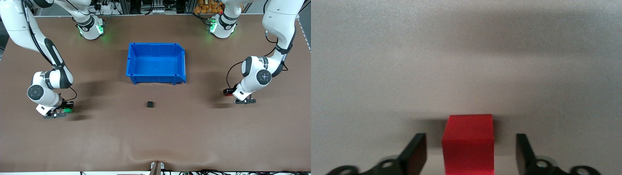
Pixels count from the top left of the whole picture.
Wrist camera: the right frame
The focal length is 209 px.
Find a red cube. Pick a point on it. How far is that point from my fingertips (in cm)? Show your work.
Where the fingertips would meet: pixel (471, 151), depth ≈ 16.4 cm
Red cube: pixel (469, 153), depth ≈ 13.6 cm
Forward = object depth − fingertip depth = 13.6 − 16.4 = -2.8 cm
Right of the fingertips ≈ 0.1 cm
Down from the fingertips ≈ -0.9 cm
Straight-line distance = √(forward² + right² + down²) = √((-2.8)² + 0.1² + (-0.9)²) = 2.9 cm
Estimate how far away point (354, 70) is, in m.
0.150
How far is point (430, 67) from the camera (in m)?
0.149
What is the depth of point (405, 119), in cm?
16.0
